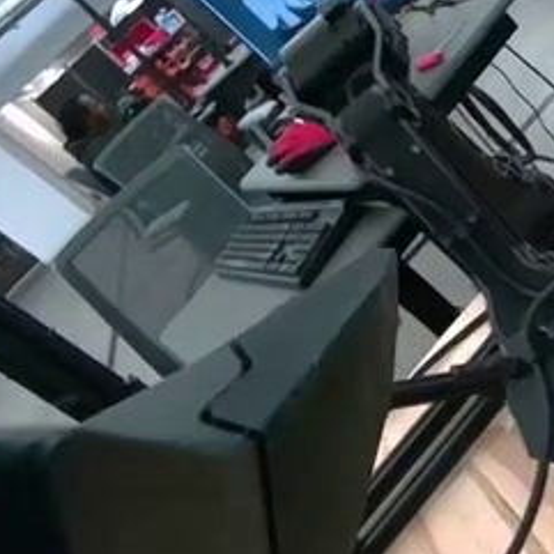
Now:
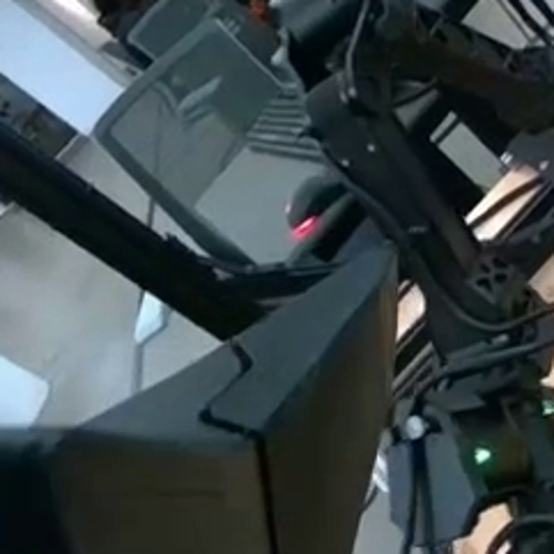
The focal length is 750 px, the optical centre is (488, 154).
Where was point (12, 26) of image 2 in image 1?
out of view
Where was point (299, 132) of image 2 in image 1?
[267, 257]
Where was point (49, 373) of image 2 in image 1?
out of view
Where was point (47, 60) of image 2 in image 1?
[9, 189]
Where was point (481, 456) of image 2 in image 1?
out of view
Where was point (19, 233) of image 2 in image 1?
out of view
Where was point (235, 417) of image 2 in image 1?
on the gripper
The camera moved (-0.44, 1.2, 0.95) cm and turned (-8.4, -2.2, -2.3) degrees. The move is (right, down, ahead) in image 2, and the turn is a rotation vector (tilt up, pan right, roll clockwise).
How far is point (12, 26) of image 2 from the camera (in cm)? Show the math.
Match in image 1: out of view, so can't triangulate
Depth by eye ≈ 468.6 cm
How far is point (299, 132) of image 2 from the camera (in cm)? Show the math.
Match in image 1: (267, 257)
Lens distortion: small
Without the rotation = (267, 257) rotated by (8.4, 2.2, 2.3) degrees = (298, 138)
Disparity in y = 138 - 132 = 6 px, too small to triangulate
Depth by eye ≈ 130.3 cm
